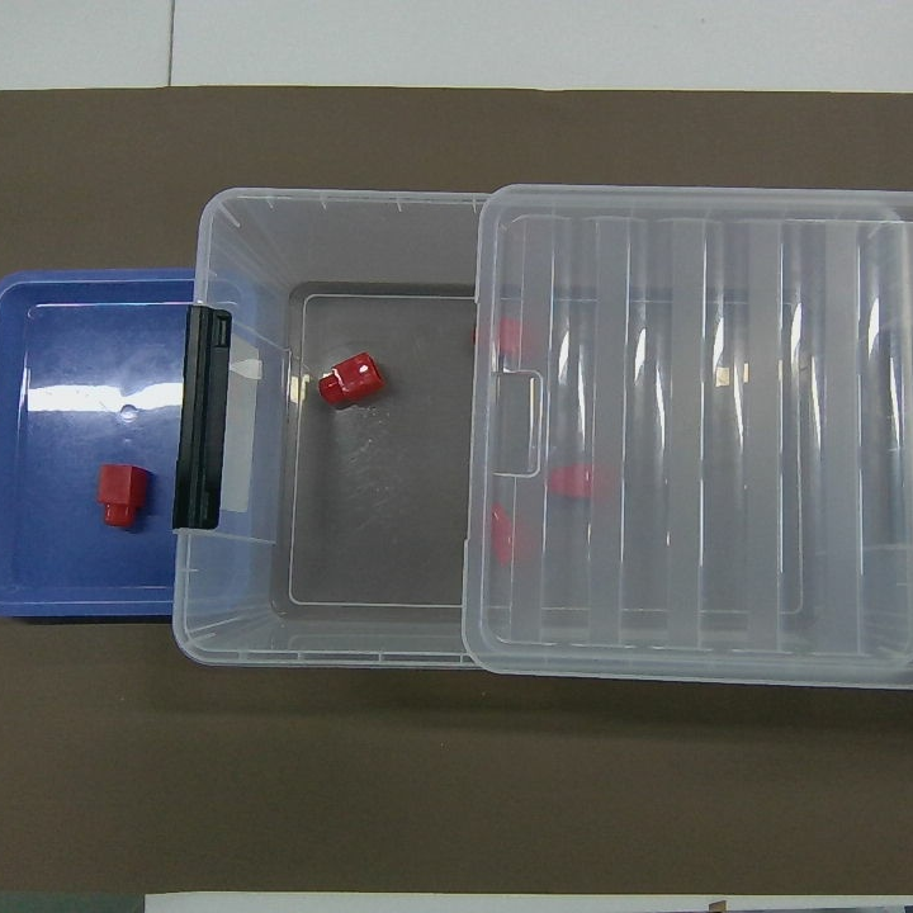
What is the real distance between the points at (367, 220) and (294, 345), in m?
0.15
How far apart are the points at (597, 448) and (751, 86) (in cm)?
46.8
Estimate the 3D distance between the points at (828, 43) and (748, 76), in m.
0.09
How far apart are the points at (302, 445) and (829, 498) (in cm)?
49.3
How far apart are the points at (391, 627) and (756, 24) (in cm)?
72.6
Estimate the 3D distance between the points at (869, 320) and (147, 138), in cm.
72.4
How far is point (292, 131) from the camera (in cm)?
89.1
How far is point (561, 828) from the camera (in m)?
0.82
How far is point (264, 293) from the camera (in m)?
0.86
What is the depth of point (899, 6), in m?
0.92
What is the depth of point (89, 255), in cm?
88.1
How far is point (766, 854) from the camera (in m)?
0.81
